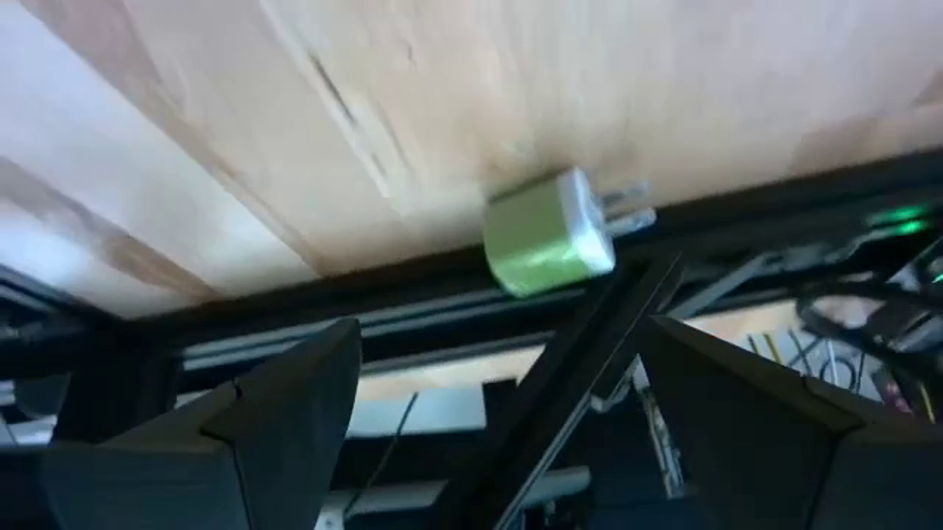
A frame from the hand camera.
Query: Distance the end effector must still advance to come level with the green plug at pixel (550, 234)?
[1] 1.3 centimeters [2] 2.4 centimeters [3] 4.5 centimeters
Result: 3
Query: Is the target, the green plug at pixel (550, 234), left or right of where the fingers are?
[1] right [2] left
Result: 1
